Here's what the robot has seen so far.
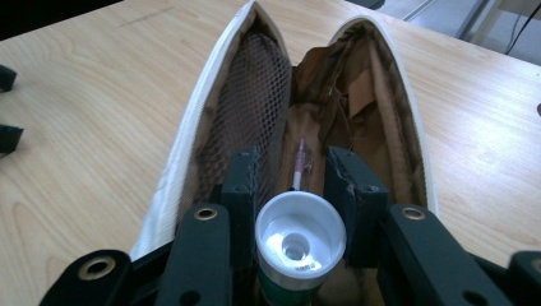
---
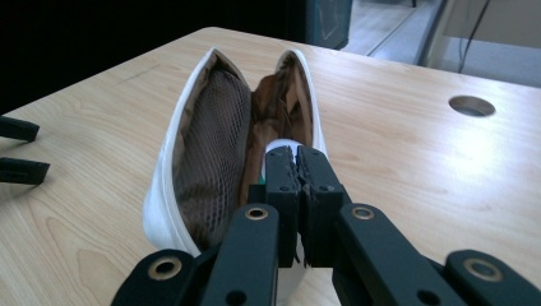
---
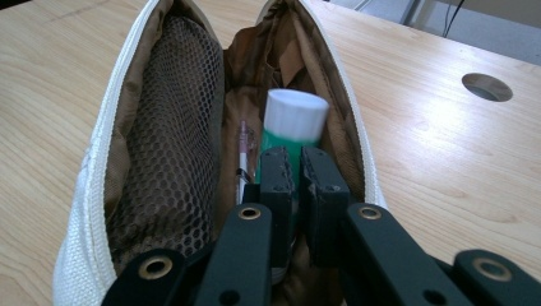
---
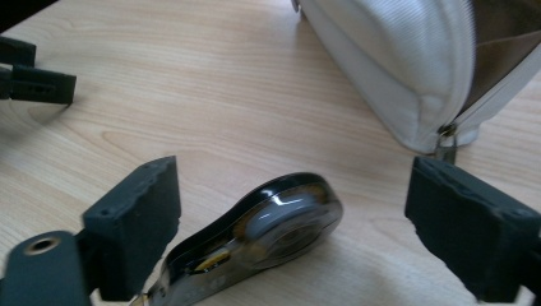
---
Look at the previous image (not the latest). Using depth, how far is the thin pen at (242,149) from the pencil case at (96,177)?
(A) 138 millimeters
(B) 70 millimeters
A
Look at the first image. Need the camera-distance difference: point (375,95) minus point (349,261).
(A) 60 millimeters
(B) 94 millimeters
A
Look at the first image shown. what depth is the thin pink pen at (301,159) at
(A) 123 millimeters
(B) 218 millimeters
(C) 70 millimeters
B
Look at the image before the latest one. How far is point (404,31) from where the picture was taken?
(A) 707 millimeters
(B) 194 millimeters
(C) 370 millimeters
C
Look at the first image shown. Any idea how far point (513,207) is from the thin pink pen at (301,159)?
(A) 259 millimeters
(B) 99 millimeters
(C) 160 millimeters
C
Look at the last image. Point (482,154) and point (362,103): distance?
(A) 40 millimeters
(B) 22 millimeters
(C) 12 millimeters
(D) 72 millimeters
D
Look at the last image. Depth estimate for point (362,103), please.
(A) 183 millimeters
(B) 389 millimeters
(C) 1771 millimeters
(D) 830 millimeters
A
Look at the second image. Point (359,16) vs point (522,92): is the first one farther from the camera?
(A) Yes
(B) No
A
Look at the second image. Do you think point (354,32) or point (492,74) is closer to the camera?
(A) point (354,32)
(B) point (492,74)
B
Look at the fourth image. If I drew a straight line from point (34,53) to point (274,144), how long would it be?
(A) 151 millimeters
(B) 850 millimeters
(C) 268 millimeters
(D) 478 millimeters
C
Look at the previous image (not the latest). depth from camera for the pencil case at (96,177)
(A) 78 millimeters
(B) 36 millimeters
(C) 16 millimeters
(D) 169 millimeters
A
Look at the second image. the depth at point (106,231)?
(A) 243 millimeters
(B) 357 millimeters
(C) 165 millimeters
A
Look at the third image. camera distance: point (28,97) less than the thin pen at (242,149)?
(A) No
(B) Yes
A
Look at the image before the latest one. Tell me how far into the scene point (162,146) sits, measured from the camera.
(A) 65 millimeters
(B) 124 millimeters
B
